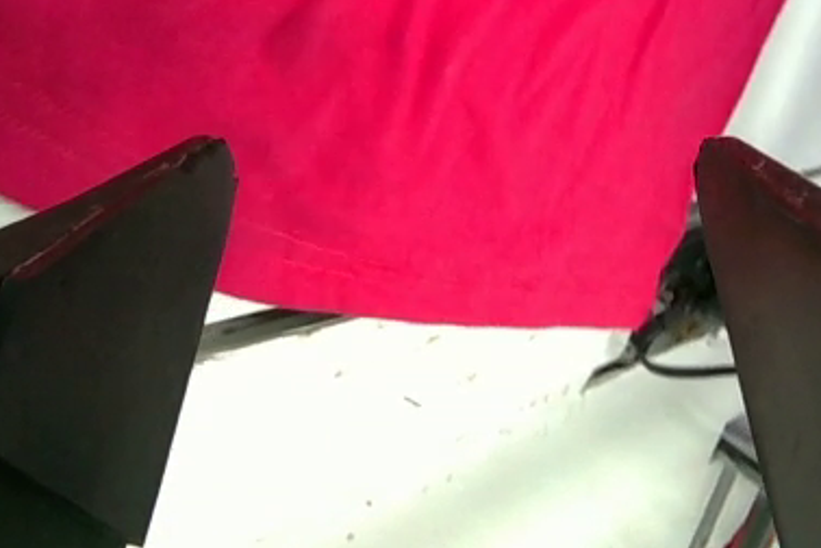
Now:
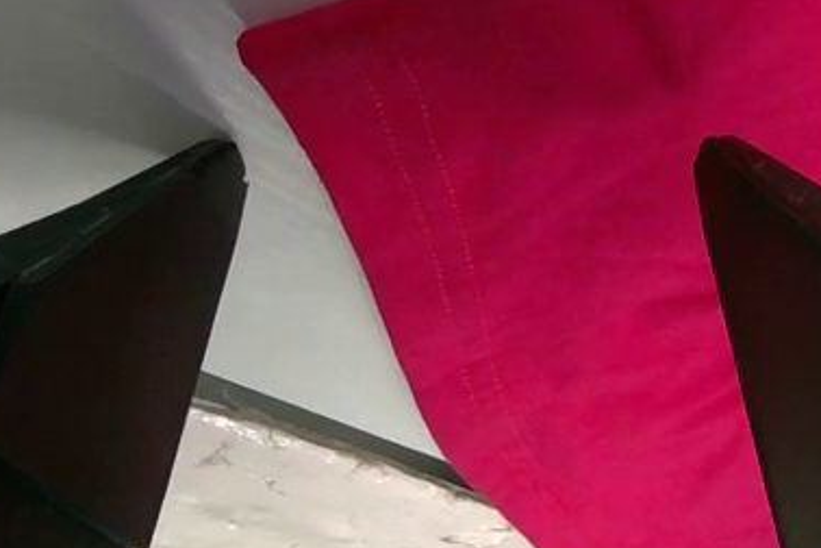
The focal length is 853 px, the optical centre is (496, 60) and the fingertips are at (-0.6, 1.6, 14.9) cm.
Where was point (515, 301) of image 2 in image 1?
[141, 119]
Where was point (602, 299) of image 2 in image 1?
[214, 62]
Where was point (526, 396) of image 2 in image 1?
[252, 196]
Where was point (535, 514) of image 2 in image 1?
[378, 293]
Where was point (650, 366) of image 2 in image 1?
[328, 94]
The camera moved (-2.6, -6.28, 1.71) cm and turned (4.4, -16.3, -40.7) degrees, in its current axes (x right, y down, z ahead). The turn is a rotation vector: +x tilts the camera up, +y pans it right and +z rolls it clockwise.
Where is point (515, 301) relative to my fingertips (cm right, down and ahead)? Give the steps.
Same point in image 1: (141, 119)
Lens distortion: small
Without the rotation = (141, 119) rotated by (-4.4, 16.3, 40.7) degrees = (406, 24)
Disparity in y = 24 - 301 = -277 px
Pixels from centre = 24 - 60 = -36 px
Depth = (focal length * move down - pixels from centre * move ahead) / disparity = (853 * (-6.28) - (-36) * 1.71) / (-277) = (-5356.84 - (-61.56)) / (-277) = -5295.28 / (-277) = 19.1 cm
Right of the camera = (x - centre x) * depth / focal length = (515 - 496) * 19.1 / 853 = 0.4 cm
Down from the camera = (y - centre y) * depth / focal length = (301 - 60) * 19.1 / 853 = 5.4 cm
From the fingertips = (right, down, depth) - fingertips = (0.4, 5.4, 19.1) - (-0.6, 1.6, 14.9) = (1.0, 3.8, 4.2) cm
Between the fingers? no
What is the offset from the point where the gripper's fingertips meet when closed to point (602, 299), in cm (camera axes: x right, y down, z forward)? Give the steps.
Same point in image 1: (214, 62)
Lens distortion: small
Without the rotation = (214, 62) rotated by (-4.4, 16.3, 40.7) degrees = (489, 26)
Disparity in y = 26 - 299 = -273 px
Pixels from centre = 26 - 60 = -34 px
Depth = (focal length * move down - pixels from centre * move ahead) / disparity = (853 * (-6.28) - (-34) * 1.71) / (-273) = (-5356.84 - (-58.14)) / (-273) = -5298.7 / (-273) = 19.4 cm
Right of the camera = (x - centre x) * depth / focal length = (602 - 496) * 19.4 / 853 = 2.4 cm
Down from the camera = (y - centre y) * depth / focal length = (299 - 60) * 19.4 / 853 = 5.4 cm
From the fingertips = (right, down, depth) - fingertips = (2.4, 5.4, 19.4) - (-0.6, 1.6, 14.9) = (3.0, 3.8, 4.5) cm
Between the fingers? no
